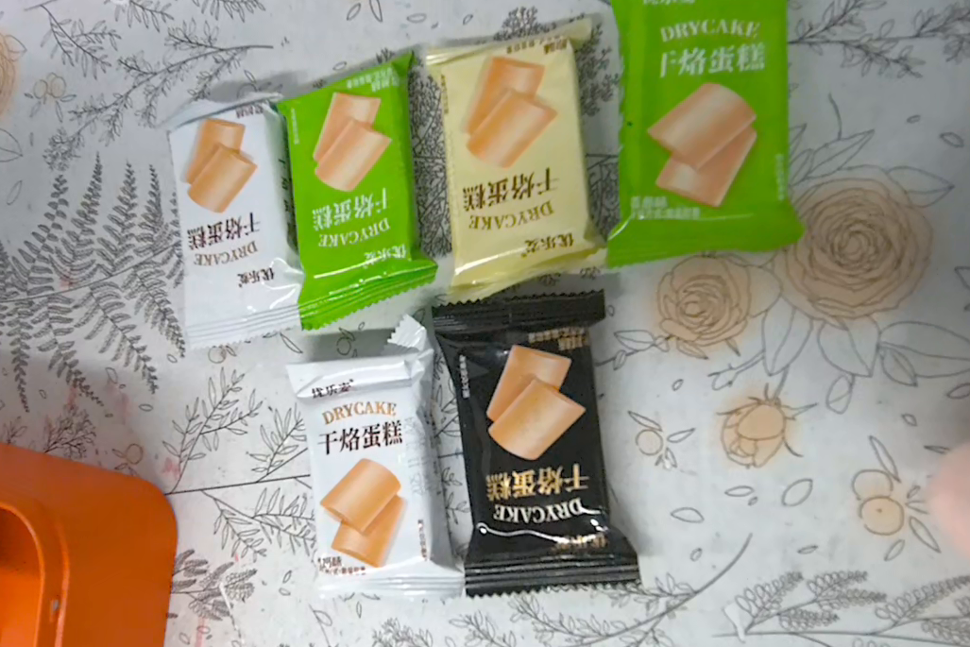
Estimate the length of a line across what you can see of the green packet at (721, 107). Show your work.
Actual size: about 4.5 cm
Edges: (622, 108), (787, 107)
Apparent size = sqrt((787 - 622)^2 + (108 - 107)^2) = 165 px
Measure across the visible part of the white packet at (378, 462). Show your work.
Actual size: about 4.3 cm
Edges: (311, 471), (433, 456)
Apparent size = sqrt((433 - 311)^2 + (471 - 456)^2) = 123 px
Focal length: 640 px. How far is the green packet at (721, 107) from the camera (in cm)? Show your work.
Depth = focal length * actual size / apparent size = 640 * 4.5 / 165 = 17.5 cm
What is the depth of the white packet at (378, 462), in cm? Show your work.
Depth = focal length * actual size / apparent size = 640 * 4.3 / 123 = 22.4 cm
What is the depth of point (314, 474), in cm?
21.8
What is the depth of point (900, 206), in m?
0.179
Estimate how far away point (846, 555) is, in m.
0.180
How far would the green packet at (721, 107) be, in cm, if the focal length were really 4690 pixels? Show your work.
Depth = focal length * actual size / apparent size = 4690 * 4.5 / 165 = 127.9 cm
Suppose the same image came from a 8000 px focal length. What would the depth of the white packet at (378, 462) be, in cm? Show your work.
Depth = focal length * actual size / apparent size = 8000 * 4.3 / 123 = 279.7 cm
